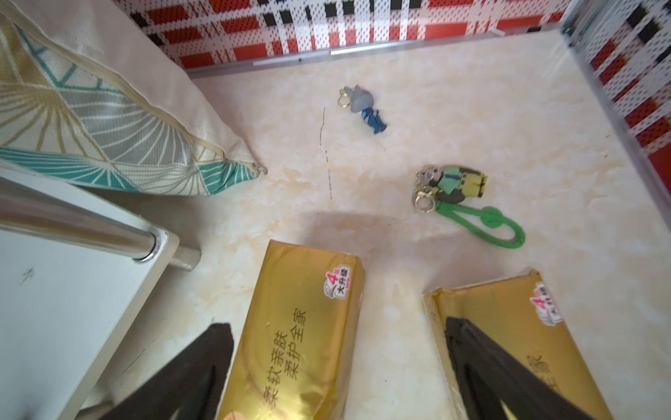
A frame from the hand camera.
Operator: A tray lid slides in from the camera's right side. Which is hidden last: the green toy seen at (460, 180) or the shiny soft gold tissue pack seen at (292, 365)?
Robot: the shiny soft gold tissue pack
Operator: Which horizontal direction in the image must a gripper holding the shiny soft gold tissue pack go to deliver it to the green toy, right or left?
Robot: right
Operator: With a depth crop keeping only points closer than some threshold, which of the shiny soft gold tissue pack or the green toy could be kept while the other is removed?
Robot: the shiny soft gold tissue pack
Operator: To bring the camera into contact with one of the shiny soft gold tissue pack or the green toy, which needs less travel?
Robot: the shiny soft gold tissue pack
